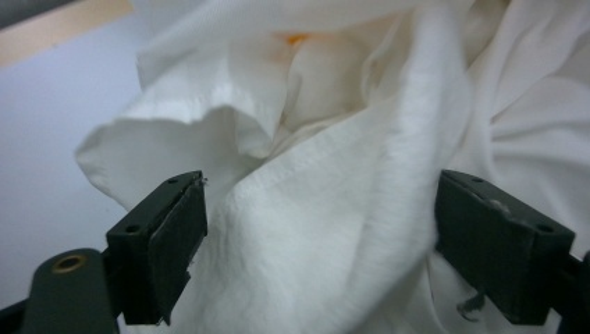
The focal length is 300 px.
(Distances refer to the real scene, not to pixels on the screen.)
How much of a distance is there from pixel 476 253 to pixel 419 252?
18mm

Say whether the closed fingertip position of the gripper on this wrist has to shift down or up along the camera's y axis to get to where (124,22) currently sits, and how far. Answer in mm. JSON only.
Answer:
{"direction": "up", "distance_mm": 140}

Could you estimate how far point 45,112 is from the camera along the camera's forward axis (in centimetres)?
22.5

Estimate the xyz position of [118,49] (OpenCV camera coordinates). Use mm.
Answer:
(-151, -101, 256)

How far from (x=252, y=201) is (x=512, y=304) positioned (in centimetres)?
7.8

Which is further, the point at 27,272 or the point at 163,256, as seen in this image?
the point at 27,272

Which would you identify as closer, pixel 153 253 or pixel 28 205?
pixel 153 253

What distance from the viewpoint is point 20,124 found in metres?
0.220

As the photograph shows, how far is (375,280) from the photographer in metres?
0.088

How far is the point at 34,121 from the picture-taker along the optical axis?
221mm

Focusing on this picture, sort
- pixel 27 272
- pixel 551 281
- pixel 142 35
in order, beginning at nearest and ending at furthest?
pixel 551 281
pixel 27 272
pixel 142 35

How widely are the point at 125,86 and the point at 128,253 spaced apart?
0.692 ft

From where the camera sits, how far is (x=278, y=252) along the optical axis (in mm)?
96

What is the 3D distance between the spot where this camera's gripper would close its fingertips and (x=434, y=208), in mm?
40

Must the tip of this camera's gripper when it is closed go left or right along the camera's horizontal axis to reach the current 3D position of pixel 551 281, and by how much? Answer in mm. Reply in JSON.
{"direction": "right", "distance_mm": 42}

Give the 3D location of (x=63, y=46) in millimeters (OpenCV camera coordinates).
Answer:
(-203, -106, 263)

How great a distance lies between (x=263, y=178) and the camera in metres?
0.110

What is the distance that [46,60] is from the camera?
0.833 ft

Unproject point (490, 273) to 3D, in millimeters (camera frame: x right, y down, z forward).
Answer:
(45, 25, 70)

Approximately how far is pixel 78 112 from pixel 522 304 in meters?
0.272

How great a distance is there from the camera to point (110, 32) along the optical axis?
0.268 m

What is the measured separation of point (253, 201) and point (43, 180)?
0.567 feet

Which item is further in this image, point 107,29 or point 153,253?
point 107,29

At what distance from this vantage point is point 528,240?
2.40 inches

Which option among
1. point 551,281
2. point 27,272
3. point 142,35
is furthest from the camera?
point 142,35

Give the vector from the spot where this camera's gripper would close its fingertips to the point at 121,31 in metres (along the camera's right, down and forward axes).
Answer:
(-0.165, -0.129, 0.155)

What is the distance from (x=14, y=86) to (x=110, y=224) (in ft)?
0.541
